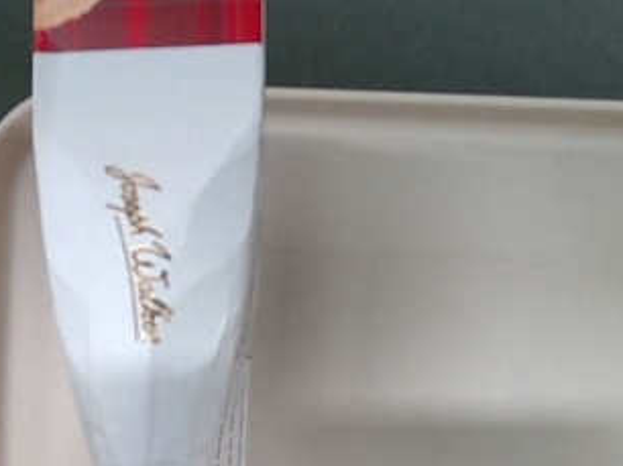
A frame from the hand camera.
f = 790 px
deeper object, pixel <70, 237> vs pixel <336, 241>: pixel <336, 241>
pixel <457, 279> camera depth: 26 centimetres
the box at pixel <151, 222> depth from viewpoint: 12 centimetres
tray (x, y): <532, 446>
